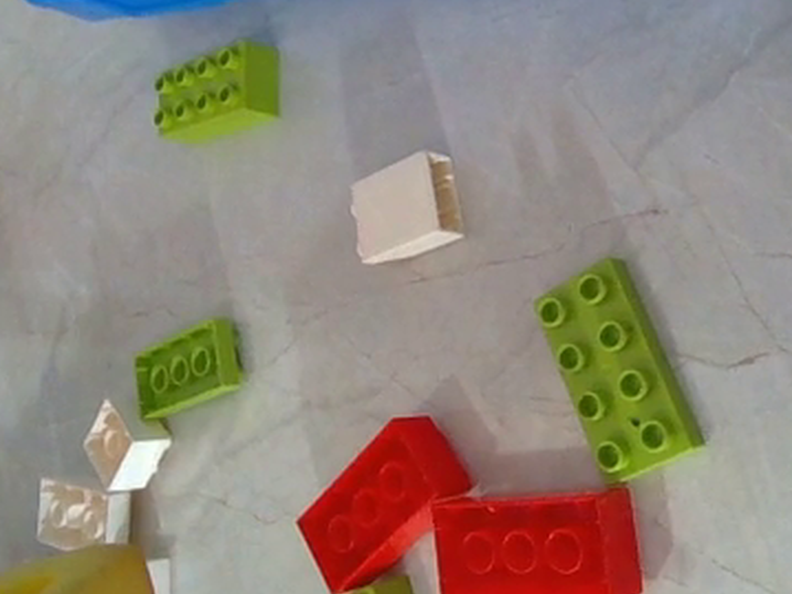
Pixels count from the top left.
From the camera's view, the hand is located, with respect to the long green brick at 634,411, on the left.
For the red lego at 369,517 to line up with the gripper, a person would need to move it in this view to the right.
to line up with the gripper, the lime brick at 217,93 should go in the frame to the right.
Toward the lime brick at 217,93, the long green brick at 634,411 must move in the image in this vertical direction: up.
